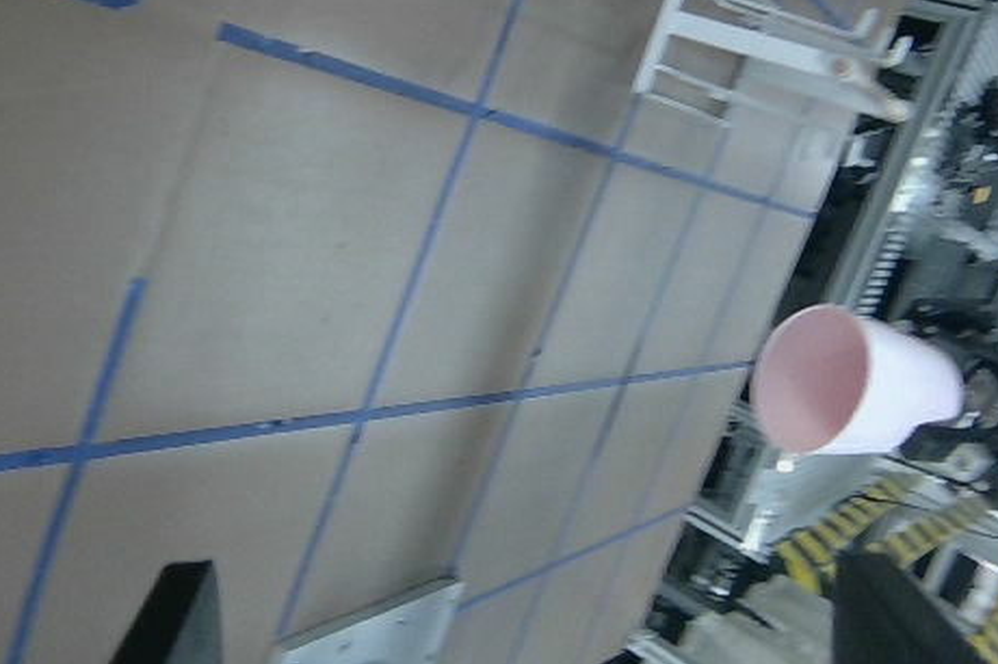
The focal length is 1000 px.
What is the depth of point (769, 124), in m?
1.213
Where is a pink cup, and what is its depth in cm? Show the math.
Position in the image: (843, 386)
Opposite edges: (754, 379), (960, 379)
Span in pixels = 960 - 754 = 206 px
Actual span ≈ 11.2 cm
Depth = focal length × actual span / span in pixels = 1000 × 11.2 / 206 = 54.4 cm
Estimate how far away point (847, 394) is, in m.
0.525
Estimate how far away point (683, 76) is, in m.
0.957
